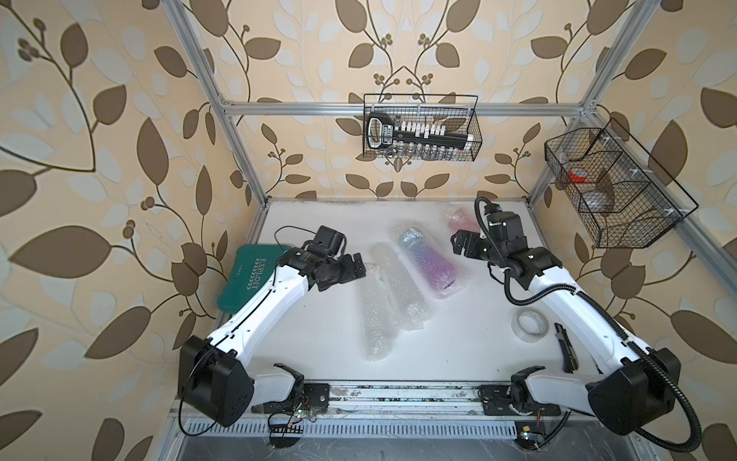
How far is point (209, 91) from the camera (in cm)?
88.0
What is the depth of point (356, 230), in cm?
112.8
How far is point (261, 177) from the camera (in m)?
1.19
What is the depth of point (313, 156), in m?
1.10
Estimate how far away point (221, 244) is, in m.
0.97
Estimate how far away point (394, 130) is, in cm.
84.7
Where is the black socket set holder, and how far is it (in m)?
(383, 132), 0.861 m
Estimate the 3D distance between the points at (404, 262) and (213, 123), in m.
0.80
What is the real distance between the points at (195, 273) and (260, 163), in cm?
49.8
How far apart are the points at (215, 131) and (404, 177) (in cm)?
70.4
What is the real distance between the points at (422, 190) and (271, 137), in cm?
63.5
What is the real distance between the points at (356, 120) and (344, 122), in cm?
4.4
